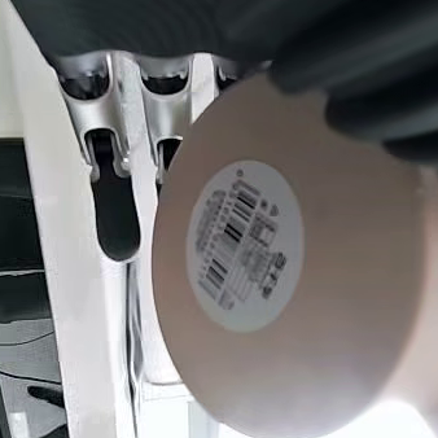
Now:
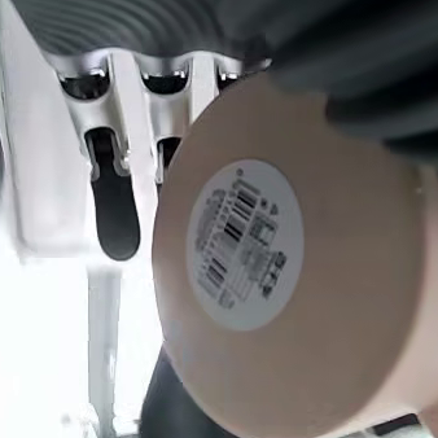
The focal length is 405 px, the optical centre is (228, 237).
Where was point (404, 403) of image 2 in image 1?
on the gripper
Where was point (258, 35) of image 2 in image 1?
on the gripper
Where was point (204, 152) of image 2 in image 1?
on the gripper
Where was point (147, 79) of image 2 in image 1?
on the gripper
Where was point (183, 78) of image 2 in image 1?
on the gripper
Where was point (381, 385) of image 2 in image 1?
moved
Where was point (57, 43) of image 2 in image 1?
on the gripper
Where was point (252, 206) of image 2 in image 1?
moved
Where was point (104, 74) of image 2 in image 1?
on the gripper
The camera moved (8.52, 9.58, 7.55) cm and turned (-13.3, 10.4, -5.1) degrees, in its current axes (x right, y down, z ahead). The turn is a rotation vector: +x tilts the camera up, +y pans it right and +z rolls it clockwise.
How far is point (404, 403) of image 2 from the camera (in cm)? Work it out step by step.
Same point in image 1: it moves with the camera, so can't triangulate
Depth by eye ≈ 8.1 cm
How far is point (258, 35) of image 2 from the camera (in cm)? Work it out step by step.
Same point in image 1: it moves with the camera, so can't triangulate
Depth by eye ≈ 6.6 cm
